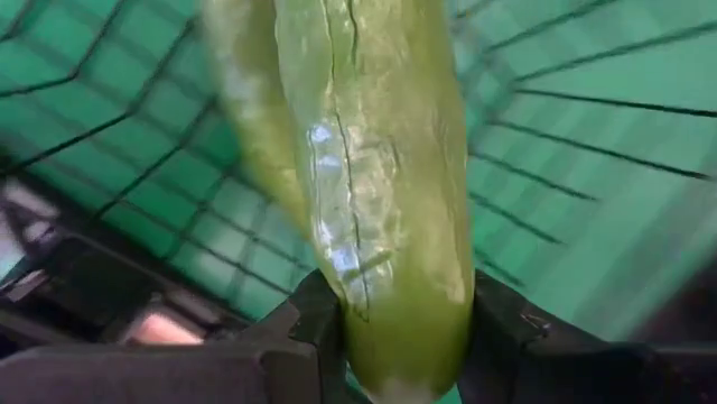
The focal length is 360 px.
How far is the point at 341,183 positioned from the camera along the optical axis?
0.226ft

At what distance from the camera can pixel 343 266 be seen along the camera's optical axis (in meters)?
0.072

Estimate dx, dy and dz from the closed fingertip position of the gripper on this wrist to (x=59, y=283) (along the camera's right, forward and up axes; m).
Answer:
(-0.137, 0.041, -0.013)

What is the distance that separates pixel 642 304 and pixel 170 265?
413 mm

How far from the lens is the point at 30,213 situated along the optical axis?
7.51 inches

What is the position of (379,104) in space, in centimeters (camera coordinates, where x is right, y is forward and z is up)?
(0.3, 6.5, 1.8)

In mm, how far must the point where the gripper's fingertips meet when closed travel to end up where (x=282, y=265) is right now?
150

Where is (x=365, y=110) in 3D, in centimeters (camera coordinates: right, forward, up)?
(0.1, 6.5, 1.7)

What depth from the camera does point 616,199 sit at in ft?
0.983

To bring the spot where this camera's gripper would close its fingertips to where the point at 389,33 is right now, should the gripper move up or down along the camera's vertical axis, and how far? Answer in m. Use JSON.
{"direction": "up", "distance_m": 0.049}

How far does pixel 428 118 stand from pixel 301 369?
4.8cm

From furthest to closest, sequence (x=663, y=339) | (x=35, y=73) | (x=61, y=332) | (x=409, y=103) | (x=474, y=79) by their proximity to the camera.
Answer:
(x=663, y=339) → (x=474, y=79) → (x=35, y=73) → (x=61, y=332) → (x=409, y=103)

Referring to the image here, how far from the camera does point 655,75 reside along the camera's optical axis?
27.0 cm

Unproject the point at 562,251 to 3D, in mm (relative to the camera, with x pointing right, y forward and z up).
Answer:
(170, 305, -39)

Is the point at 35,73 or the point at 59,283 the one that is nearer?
the point at 59,283

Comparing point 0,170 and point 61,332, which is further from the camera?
point 0,170

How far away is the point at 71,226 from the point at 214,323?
0.326ft

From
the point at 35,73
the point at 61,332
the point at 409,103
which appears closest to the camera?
the point at 409,103

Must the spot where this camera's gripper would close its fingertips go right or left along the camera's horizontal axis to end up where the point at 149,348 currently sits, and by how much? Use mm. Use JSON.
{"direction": "left", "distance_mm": 31}

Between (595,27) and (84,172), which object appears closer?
(84,172)

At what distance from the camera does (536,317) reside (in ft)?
0.220

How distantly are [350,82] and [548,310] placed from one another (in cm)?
33.0

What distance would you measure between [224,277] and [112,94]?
0.406 feet

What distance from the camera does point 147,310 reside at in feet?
0.669

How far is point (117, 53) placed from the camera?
0.616 ft

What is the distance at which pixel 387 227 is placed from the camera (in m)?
0.069
